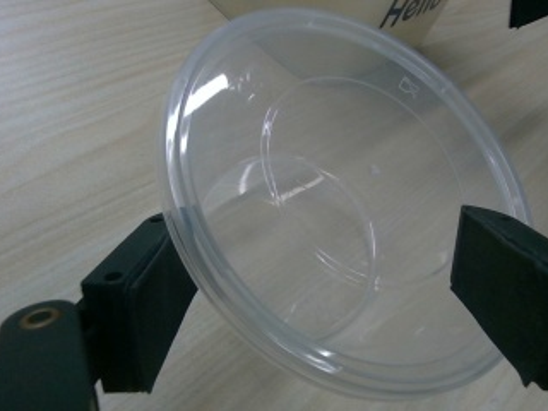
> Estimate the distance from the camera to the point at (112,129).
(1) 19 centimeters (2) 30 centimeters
1
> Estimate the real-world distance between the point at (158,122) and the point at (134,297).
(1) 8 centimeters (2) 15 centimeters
2
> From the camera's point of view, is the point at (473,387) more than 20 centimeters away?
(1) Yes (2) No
2
